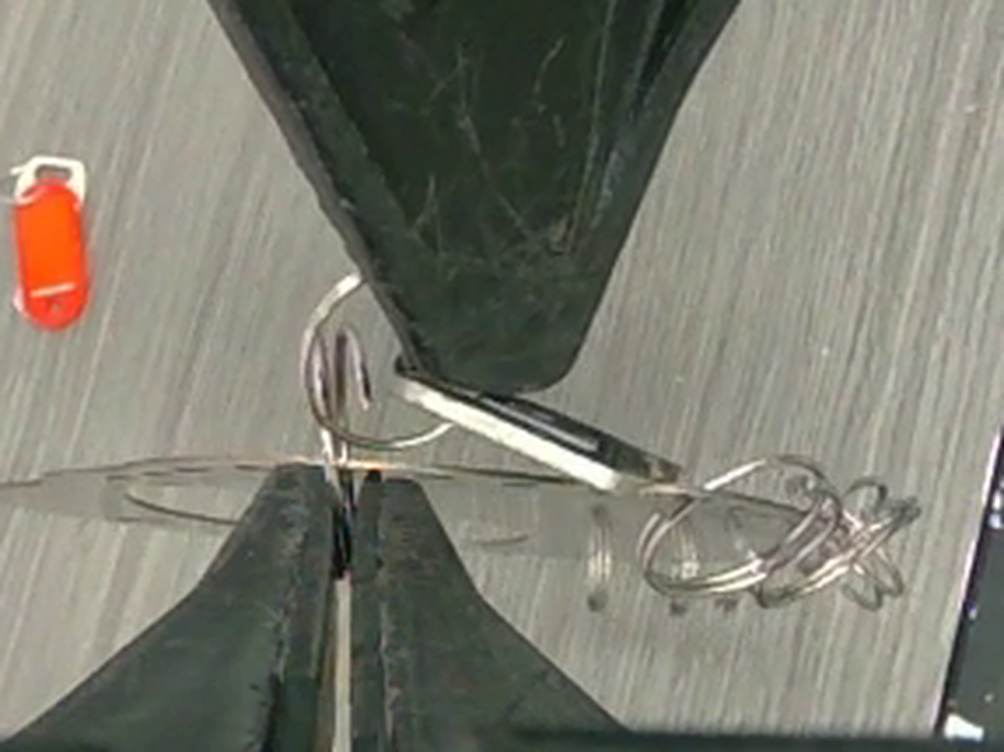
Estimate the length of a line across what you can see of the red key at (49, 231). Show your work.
Physical size ≈ 5.8 cm
Endpoints: (47, 158), (53, 329)
Apparent size = √((53 - 47)² + (329 - 158)²) = 171 px
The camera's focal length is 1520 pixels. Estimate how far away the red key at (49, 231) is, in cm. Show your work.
Depth = focal length · physical size / apparent size = 1520 · 5.8 / 171 = 51.6 cm
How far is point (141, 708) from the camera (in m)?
0.086
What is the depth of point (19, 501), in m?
0.473
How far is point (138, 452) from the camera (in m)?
0.464
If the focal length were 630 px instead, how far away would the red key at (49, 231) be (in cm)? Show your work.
Depth = focal length · physical size / apparent size = 630 · 5.8 / 171 = 21.4 cm
